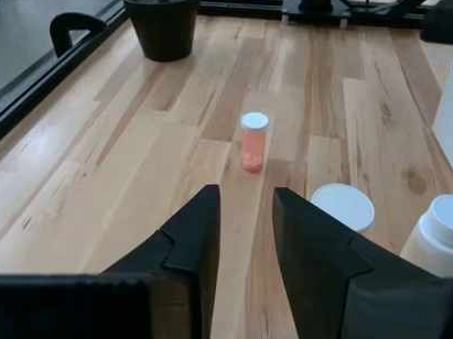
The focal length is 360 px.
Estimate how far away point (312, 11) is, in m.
0.664
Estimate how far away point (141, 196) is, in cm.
35.7
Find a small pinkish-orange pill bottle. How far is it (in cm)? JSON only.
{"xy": [254, 120], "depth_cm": 34.8}
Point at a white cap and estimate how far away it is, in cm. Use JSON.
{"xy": [340, 199], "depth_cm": 26.4}
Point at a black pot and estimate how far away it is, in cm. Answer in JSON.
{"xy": [163, 20], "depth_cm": 51.6}
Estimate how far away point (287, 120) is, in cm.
44.7
